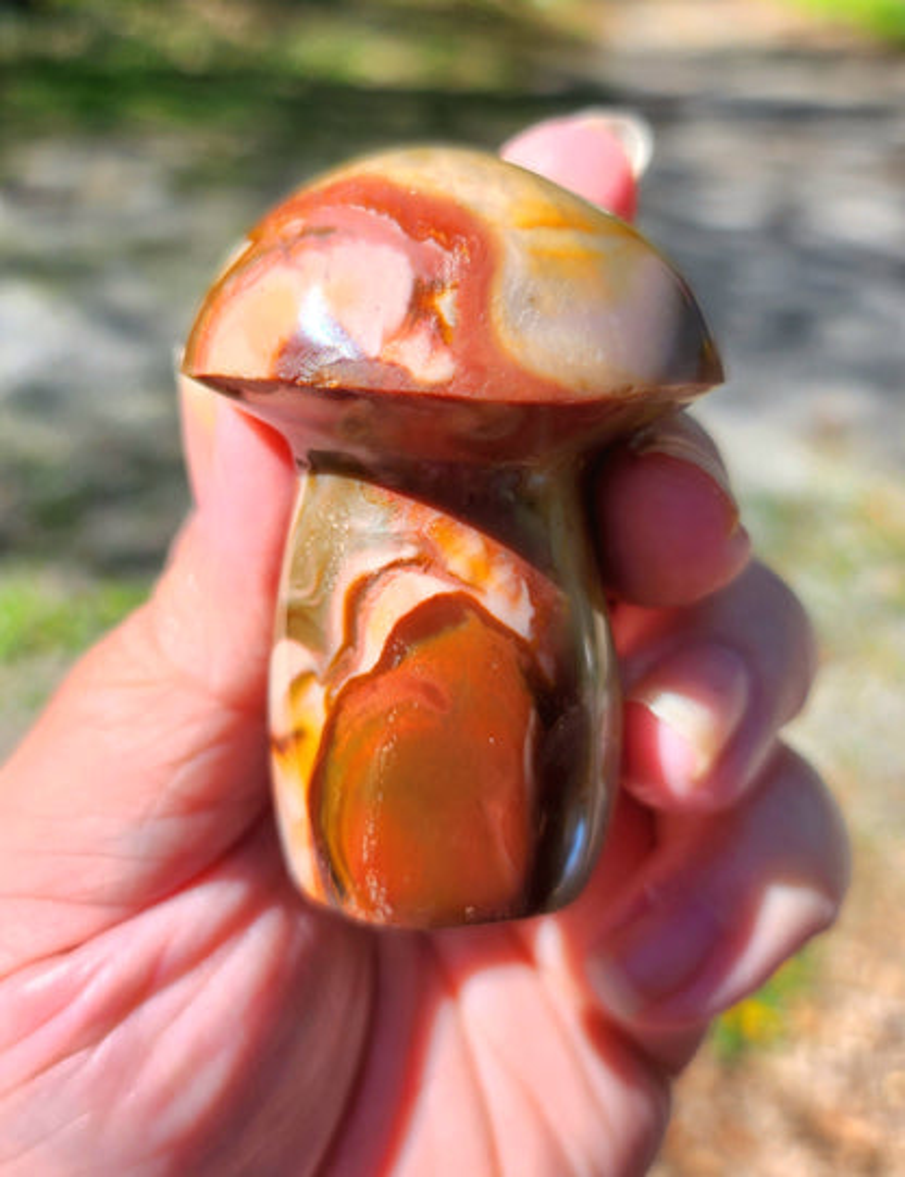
[request] How long is the mushroom cap in actual size? Tell me briefly.
[reply] close to 1.7 inches
[request] Measured side to side, is the mushroom stem larger than 3 inches? Write 1 for yes and 0 for no.
[reply] 0
[request] Work out how far the mushroom stem is from the camera's viewpoint. Tell me briefly.
[reply] 6.7 inches, roughly.
